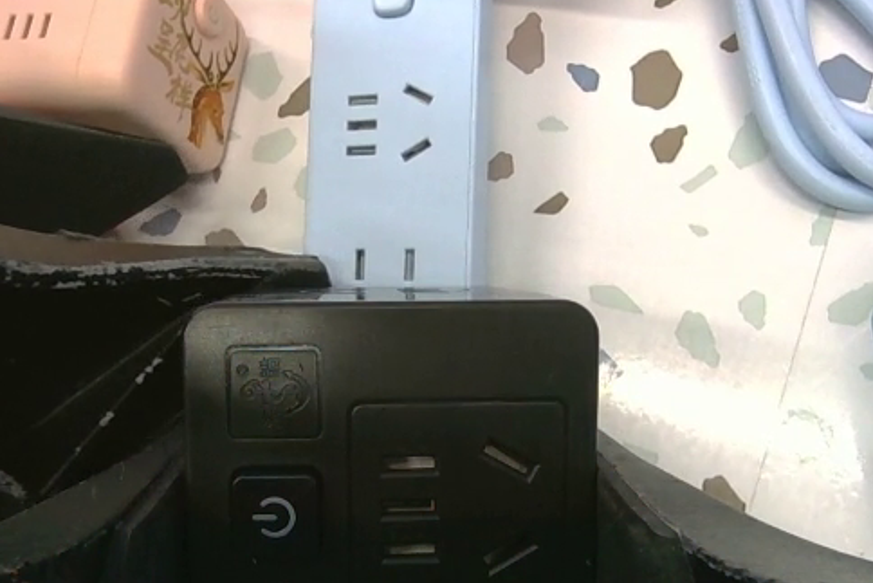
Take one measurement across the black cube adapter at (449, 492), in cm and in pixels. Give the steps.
Real size ≈ 5.7 cm
Opposite edges: (192, 500), (594, 488)
Size in the image = √((594 - 192)² + (500 - 488)²) = 402 px
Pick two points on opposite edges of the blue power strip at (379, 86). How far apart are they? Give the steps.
Real size ≈ 4.4 cm
Opposite edges: (312, 85), (485, 90)
Size in the image = √((485 - 312)² + (90 - 85)²) = 173 px
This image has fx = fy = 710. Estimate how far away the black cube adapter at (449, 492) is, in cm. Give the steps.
Distance = focal length · real size / size in the image = 710 · 5.7 / 402 = 10.1 cm
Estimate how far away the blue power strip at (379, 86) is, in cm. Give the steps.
Distance = focal length · real size / size in the image = 710 · 4.4 / 173 = 18.1 cm
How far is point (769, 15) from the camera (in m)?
0.185
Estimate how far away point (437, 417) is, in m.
0.100
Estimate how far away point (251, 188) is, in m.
0.235
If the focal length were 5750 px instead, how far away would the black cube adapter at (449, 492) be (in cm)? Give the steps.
Distance = focal length · real size / size in the image = 5750 · 5.7 / 402 = 81.5 cm
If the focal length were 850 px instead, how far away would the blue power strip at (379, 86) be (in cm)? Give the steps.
Distance = focal length · real size / size in the image = 850 · 4.4 / 173 = 21.6 cm
